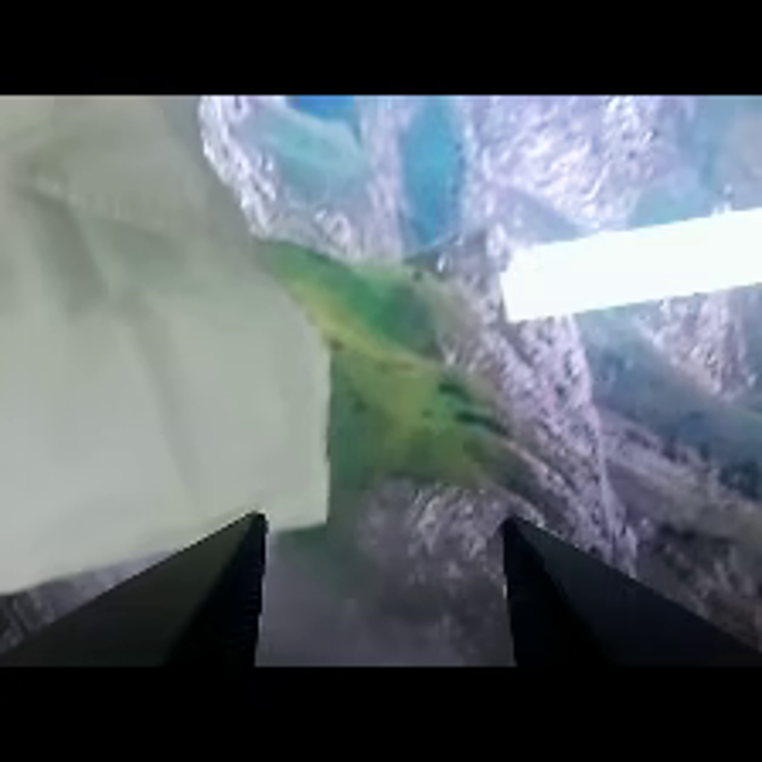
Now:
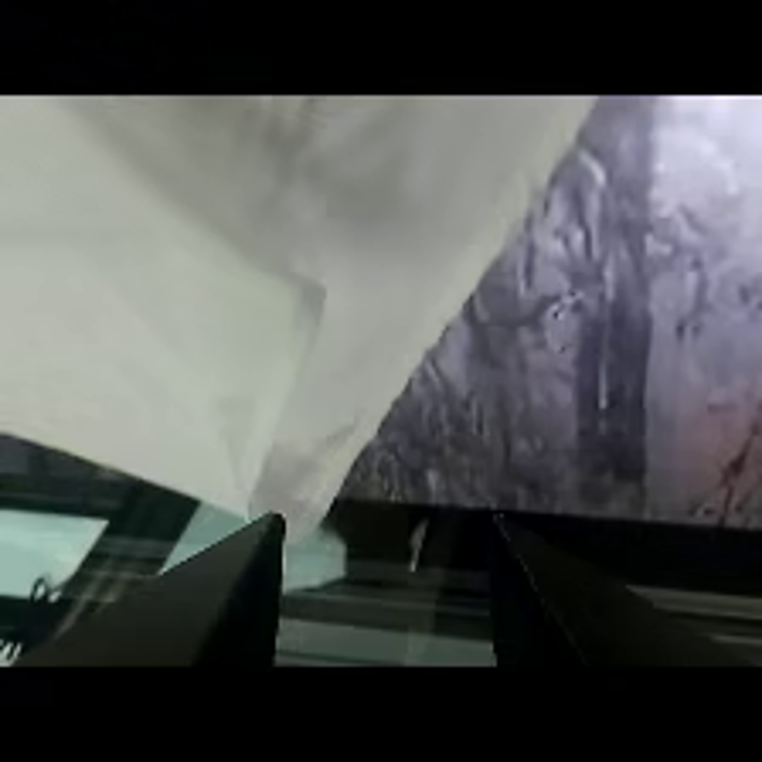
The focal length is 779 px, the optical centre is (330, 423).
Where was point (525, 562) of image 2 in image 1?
on the gripper
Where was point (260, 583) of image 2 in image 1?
on the gripper
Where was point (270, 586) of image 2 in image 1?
on the gripper
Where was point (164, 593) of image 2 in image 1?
on the gripper
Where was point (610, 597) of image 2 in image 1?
on the gripper
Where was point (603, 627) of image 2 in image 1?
on the gripper
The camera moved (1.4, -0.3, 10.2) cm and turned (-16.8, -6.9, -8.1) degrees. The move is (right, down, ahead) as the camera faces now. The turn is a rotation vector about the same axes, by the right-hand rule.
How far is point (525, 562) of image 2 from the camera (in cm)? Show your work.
In image 1: it moves with the camera, so can't triangulate
Estimated depth ≈ 13.6 cm
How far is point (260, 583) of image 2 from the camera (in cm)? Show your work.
In image 1: it moves with the camera, so can't triangulate
Estimated depth ≈ 14.4 cm
